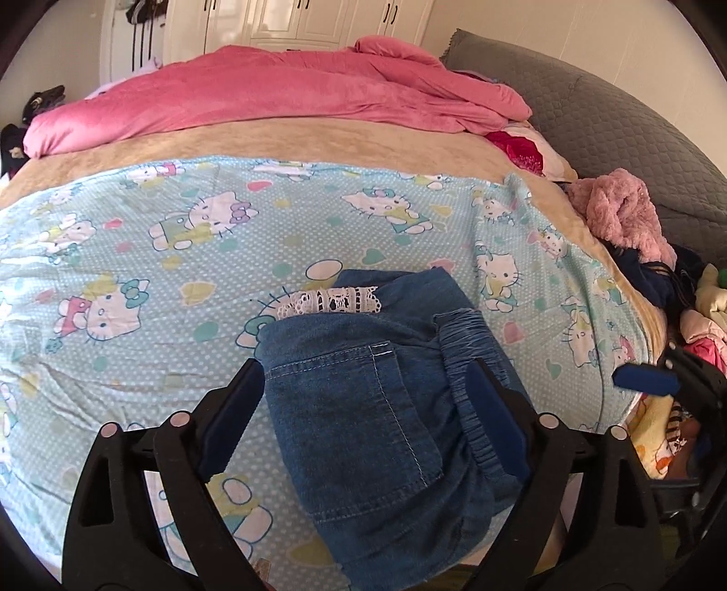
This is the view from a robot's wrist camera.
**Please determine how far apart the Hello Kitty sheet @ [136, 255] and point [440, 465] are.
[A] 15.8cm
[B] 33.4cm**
B

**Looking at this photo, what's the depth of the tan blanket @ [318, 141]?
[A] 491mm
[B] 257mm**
A

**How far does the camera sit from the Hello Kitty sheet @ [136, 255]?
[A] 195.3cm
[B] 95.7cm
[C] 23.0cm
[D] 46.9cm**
C

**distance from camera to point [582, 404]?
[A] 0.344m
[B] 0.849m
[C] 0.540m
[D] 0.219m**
D

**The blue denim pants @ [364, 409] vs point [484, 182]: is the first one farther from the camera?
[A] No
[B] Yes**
A

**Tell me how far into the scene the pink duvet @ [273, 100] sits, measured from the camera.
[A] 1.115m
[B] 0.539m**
B

